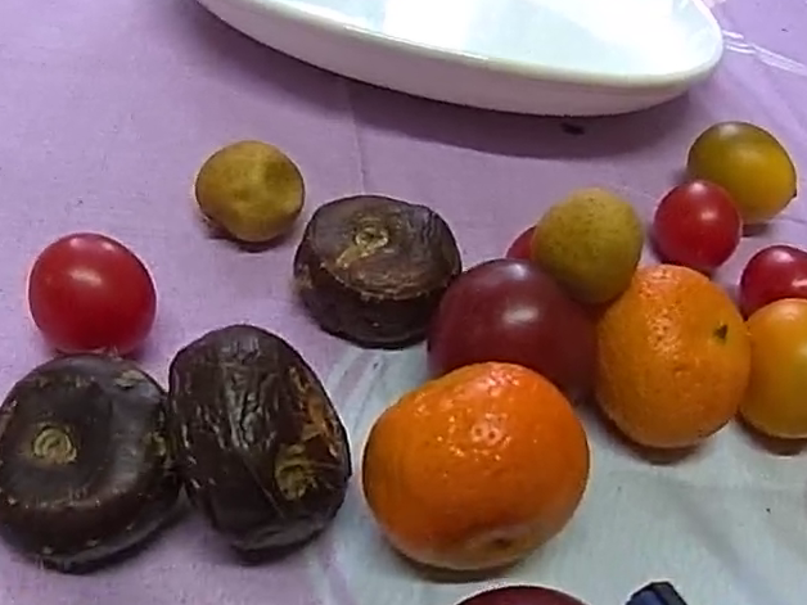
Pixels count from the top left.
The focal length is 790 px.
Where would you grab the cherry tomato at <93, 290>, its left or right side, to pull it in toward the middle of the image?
right
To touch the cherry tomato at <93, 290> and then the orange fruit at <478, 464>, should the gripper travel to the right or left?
right
